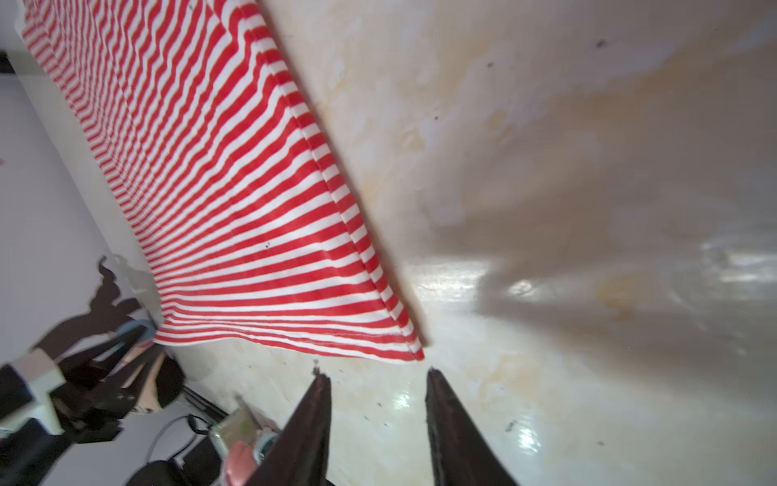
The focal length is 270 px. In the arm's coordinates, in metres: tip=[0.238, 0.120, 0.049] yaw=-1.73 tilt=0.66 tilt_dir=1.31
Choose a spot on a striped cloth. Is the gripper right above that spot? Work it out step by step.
Striped cloth: pixel (171, 76)
Going straight down, the gripper lands at: (429, 322)
Error right in the picture ≈ -0.174 m
Error up in the picture ≈ 0.100 m
Picture right, in the arm's axes = (cos(yaw), sin(yaw)) = (cos(-1.73), sin(-1.73)) = (-0.159, -0.987)
Picture up, in the arm's axes = (-sin(yaw), cos(yaw)) = (0.987, -0.159)
Move = error right * picture right + error up * picture up = -0.174 * (-0.159, -0.987) + 0.100 * (0.987, -0.159) = (0.126, 0.156) m
Goal = tip + move = (0.238, 0.120) + (0.126, 0.156) = (0.364, 0.276) m
Length of the move = sqrt(0.126^2 + 0.156^2) = 0.201 m
Lined up (within 0.02 m)? 0.201 >= 0.02, so no
